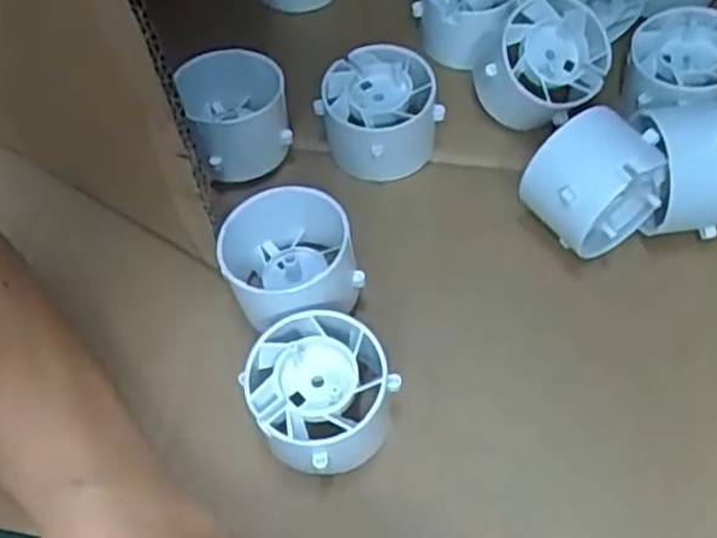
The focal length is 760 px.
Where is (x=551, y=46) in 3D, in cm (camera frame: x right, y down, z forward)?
(8.1, -9.3, 32.0)

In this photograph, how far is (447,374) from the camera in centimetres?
30.1

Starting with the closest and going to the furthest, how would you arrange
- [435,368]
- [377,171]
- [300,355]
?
[300,355]
[435,368]
[377,171]

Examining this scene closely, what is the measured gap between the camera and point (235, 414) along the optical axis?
29.4cm

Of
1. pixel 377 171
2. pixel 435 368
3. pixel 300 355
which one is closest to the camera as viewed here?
pixel 300 355

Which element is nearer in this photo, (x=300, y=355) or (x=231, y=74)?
(x=300, y=355)

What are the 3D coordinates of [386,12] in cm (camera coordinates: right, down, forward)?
(1.5, -13.7, 40.8)

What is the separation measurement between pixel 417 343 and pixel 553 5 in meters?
0.15

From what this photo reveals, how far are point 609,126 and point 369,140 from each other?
94mm

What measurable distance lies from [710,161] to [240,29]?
0.25 meters

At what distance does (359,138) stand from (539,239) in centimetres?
8.6

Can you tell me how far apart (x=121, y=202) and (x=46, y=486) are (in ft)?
0.43

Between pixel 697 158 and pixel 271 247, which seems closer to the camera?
pixel 697 158

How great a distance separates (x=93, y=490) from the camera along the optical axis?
0.758ft

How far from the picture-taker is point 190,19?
1.363 ft

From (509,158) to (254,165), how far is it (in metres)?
0.11

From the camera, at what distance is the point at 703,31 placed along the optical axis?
322mm

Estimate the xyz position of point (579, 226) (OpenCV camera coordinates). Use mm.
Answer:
(83, -16, 287)

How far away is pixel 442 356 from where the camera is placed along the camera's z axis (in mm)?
303

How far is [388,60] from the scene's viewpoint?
1.070 feet

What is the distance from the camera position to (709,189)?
284mm

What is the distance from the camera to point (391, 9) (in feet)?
1.33
